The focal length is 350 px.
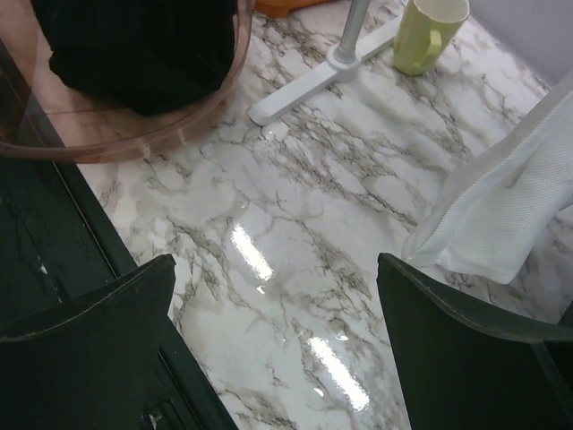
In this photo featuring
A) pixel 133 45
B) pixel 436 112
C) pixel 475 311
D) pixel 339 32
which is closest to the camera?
pixel 475 311

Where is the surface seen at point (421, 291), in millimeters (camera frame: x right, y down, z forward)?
(38, 21, 100)

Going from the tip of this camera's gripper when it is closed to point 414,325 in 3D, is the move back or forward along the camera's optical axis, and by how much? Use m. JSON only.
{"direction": "back", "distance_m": 0.045}

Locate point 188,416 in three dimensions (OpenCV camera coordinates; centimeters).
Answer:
(-10.7, 21.2, 37.1)

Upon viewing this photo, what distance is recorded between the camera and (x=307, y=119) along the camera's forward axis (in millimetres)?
529

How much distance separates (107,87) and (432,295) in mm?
493

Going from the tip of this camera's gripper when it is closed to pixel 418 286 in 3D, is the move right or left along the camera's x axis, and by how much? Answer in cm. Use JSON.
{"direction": "right", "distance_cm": 4.4}

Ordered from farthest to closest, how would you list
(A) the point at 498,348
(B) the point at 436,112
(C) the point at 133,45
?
1. (B) the point at 436,112
2. (C) the point at 133,45
3. (A) the point at 498,348

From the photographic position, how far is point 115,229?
44.1 centimetres

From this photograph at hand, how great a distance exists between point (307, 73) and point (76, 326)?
1.718 ft

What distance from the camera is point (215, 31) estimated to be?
1.311 ft

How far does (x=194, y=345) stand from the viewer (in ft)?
1.302

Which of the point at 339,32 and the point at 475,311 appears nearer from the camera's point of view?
the point at 475,311

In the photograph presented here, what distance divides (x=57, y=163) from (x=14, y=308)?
0.191 meters

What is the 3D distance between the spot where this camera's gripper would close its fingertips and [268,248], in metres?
0.300

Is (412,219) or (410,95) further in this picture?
(410,95)

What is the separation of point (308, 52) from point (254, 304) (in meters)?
0.417

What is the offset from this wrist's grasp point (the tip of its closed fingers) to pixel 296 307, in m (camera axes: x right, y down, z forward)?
(0.016, 0.089, 0.274)

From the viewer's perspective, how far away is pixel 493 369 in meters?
0.064

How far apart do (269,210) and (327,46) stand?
1.048 ft

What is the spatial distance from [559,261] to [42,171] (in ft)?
2.321

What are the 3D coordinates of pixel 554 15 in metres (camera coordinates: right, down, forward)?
(0.428, -0.323, 0.560)

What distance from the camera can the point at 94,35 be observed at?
0.390 meters

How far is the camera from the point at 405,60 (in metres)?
0.553

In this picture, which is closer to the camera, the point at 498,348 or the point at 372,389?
the point at 498,348

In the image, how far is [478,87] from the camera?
23.08 inches

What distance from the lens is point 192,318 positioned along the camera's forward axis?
0.408 metres
